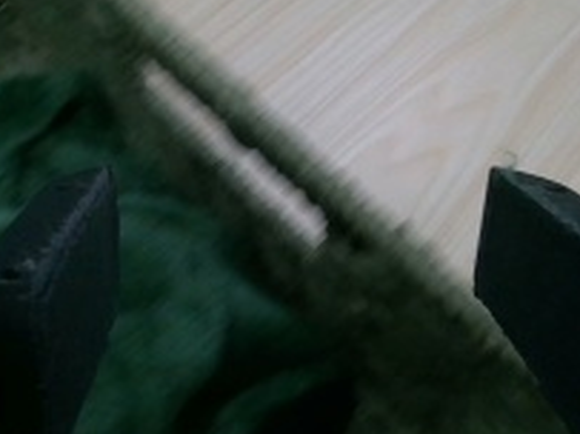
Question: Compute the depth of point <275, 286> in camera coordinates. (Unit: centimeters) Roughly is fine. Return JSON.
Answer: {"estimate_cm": 23}

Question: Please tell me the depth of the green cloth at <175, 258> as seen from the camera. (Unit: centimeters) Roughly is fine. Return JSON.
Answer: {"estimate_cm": 21}

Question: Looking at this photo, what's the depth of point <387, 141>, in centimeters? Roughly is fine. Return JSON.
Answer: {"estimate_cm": 28}

